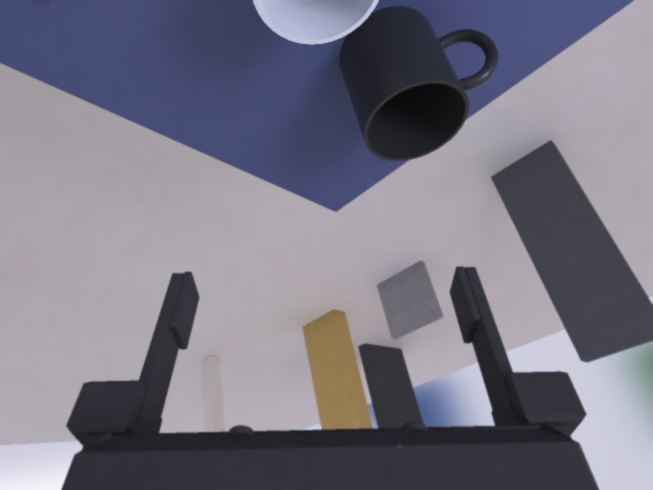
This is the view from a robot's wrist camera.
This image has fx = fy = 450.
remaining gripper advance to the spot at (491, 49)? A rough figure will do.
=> 11 inches
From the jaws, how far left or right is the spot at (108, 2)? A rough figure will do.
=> left 6 inches
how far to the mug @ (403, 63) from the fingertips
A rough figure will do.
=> 10 inches
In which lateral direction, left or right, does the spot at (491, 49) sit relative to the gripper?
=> right
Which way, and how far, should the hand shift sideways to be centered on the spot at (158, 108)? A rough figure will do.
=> left 6 inches
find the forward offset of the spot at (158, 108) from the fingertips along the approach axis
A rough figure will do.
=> 11 inches
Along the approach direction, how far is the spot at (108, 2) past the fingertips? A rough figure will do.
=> 10 inches
